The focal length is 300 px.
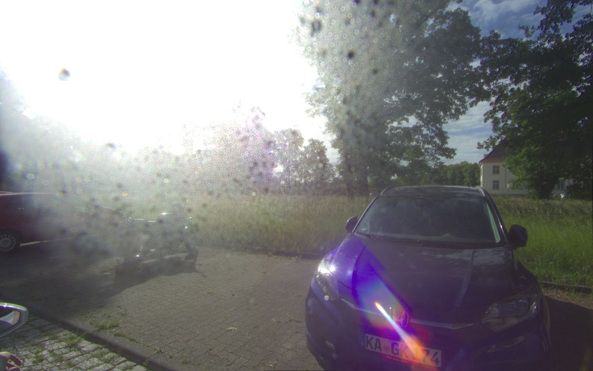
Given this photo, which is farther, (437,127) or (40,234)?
(437,127)

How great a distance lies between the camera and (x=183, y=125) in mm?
50239

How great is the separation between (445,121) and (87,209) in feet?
95.8

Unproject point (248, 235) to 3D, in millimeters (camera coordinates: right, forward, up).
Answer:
(-1293, 8117, -1146)

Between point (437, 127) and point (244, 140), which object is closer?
point (437, 127)

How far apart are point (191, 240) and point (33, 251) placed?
12.8 feet

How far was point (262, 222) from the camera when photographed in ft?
27.6

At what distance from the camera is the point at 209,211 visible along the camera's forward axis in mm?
9484

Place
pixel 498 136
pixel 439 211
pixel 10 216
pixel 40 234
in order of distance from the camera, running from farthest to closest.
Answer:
pixel 498 136, pixel 40 234, pixel 10 216, pixel 439 211

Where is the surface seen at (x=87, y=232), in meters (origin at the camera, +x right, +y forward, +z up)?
(-6.25, 9.05, -1.19)

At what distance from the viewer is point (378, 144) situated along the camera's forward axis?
26696 millimetres

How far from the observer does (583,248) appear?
5144mm

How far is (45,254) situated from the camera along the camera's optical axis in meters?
7.21

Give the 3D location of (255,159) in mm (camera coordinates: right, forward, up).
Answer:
(-7835, 57223, 5733)

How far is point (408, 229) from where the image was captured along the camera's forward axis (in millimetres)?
4077

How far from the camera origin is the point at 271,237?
795cm

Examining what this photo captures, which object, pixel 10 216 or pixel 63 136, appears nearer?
pixel 10 216

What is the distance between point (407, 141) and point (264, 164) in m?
33.6

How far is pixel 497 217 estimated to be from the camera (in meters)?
3.01

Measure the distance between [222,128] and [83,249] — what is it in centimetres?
5408

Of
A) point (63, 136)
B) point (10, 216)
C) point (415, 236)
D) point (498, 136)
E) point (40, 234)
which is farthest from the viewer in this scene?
point (63, 136)

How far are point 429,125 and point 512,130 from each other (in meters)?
22.4

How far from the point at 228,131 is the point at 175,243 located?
2099 inches
